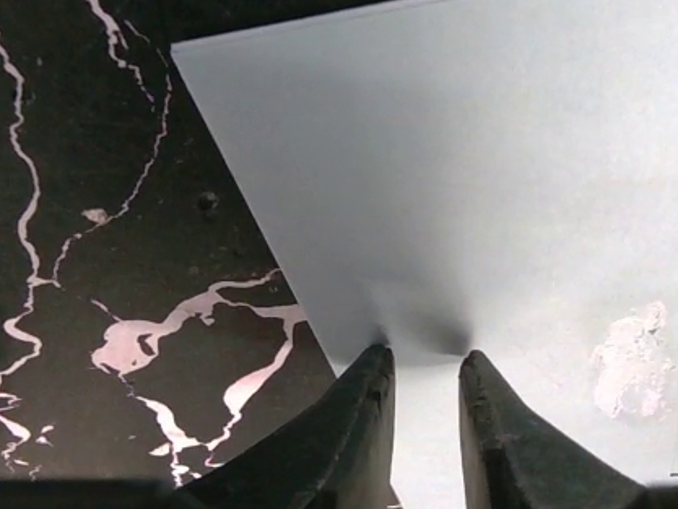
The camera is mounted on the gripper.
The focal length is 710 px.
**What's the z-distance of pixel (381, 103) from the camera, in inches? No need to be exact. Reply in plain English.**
The camera sees pixel (381, 103) at a depth of 4 inches.

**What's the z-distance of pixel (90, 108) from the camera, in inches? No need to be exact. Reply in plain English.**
The camera sees pixel (90, 108) at a depth of 4 inches.

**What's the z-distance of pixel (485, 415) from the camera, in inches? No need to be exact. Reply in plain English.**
The camera sees pixel (485, 415) at a depth of 4 inches.

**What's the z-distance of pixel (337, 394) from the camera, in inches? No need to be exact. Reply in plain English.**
The camera sees pixel (337, 394) at a depth of 5 inches.

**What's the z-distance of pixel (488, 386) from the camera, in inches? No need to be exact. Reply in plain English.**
The camera sees pixel (488, 386) at a depth of 5 inches.

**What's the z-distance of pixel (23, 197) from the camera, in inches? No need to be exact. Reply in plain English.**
The camera sees pixel (23, 197) at a depth of 4 inches.

